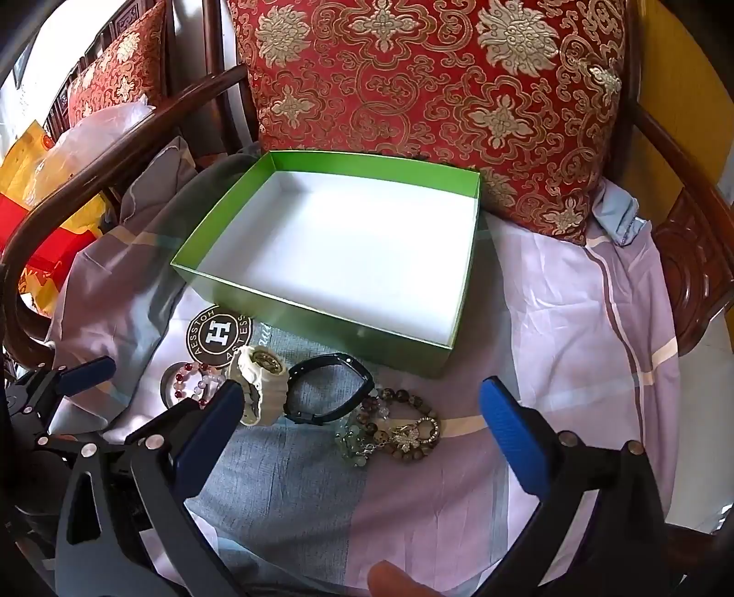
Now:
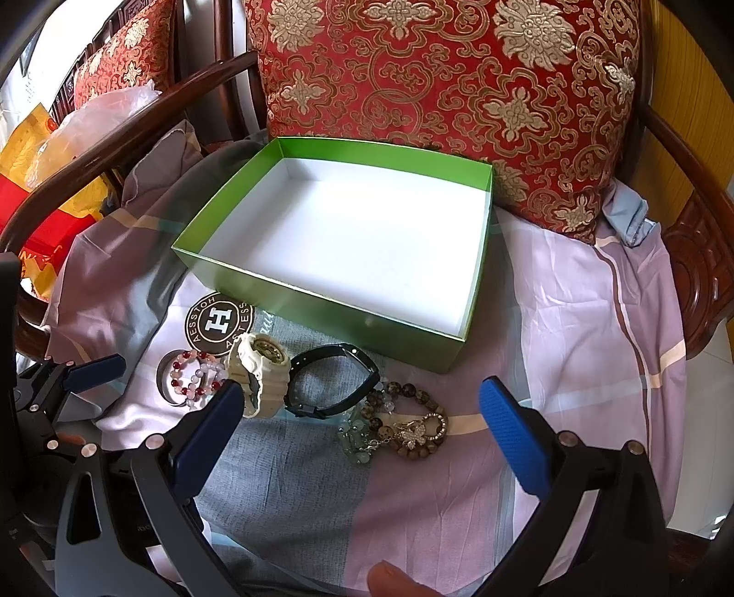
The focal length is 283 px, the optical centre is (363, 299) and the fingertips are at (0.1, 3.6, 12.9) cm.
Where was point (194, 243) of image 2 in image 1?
[192, 258]
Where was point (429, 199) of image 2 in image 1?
[418, 207]
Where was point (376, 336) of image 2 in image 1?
[369, 346]
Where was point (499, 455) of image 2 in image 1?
[495, 456]
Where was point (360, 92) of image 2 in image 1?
[348, 105]
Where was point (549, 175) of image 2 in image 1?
[537, 180]
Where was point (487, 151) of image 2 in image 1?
[474, 159]
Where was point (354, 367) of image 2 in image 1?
[349, 375]
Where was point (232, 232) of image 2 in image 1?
[228, 247]
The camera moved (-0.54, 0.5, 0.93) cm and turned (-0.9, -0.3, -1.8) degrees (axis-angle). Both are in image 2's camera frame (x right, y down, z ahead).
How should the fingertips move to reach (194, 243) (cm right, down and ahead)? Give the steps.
Match in image 1: (192, 258)
Lens distortion: too large to triangulate
Depth ≈ 25.4 cm
Right of the camera ≈ -17.7 cm
Down from the camera ≈ -5.9 cm
Offset = (right, down, depth) − fingertips = (-17.7, -5.9, 25.4) − (0.1, 3.6, 12.9) = (-17.8, -9.5, 12.5) cm
Between the fingers? no
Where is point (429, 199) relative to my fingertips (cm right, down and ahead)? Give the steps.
Match in image 1: (418, 207)
Lens distortion: small
With the camera's turn undone = (418, 207) rotated by (0.9, 0.3, 1.8) degrees = (423, 204)
Parallax in x = 423 − 429 = -6 px, too small to triangulate
Depth ≈ 31.2 cm
Right of the camera ≈ 7.7 cm
Down from the camera ≈ -11.8 cm
Offset = (right, down, depth) − fingertips = (7.7, -11.8, 31.2) − (0.1, 3.6, 12.9) = (7.6, -15.4, 18.3) cm
Between the fingers? no
